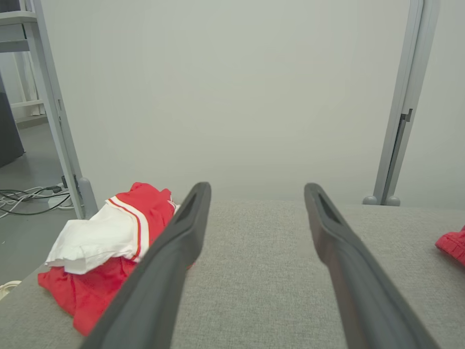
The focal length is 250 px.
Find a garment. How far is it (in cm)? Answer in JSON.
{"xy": [101, 246], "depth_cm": 23.8}
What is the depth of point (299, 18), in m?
0.58
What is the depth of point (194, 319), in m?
0.23
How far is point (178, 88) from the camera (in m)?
0.68
